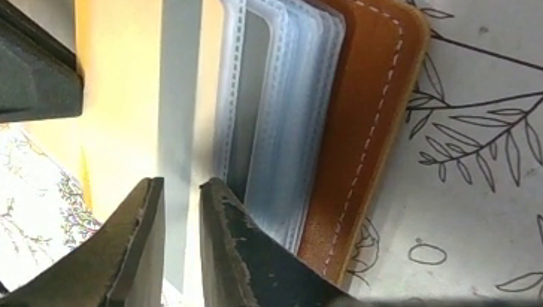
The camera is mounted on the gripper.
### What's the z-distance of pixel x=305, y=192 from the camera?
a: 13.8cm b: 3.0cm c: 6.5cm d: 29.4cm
a: 13.8cm

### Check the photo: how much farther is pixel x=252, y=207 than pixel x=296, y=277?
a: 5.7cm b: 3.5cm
a: 5.7cm

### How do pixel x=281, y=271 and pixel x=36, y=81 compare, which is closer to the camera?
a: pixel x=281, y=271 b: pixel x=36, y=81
a: pixel x=281, y=271

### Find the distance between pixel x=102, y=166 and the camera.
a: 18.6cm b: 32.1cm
a: 18.6cm

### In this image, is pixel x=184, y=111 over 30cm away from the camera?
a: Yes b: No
b: No

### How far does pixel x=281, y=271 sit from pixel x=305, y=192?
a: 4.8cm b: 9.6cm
a: 4.8cm

